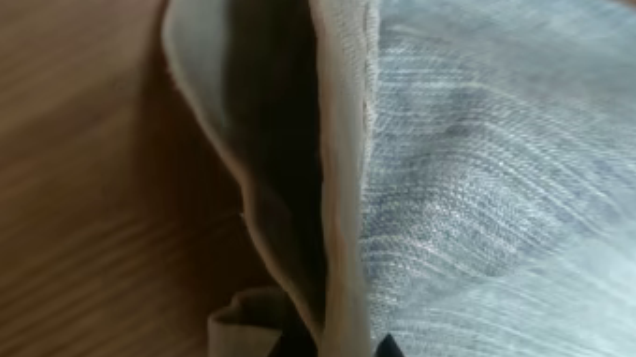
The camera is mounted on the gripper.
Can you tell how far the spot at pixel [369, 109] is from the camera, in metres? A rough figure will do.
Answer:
0.18 metres
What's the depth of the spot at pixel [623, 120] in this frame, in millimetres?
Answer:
197 millimetres
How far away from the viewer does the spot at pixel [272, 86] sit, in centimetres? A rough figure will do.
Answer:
18 centimetres
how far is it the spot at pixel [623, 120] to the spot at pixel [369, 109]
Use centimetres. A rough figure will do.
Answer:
9 centimetres
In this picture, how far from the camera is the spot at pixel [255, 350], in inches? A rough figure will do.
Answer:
7 inches
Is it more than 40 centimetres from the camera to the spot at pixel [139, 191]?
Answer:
no
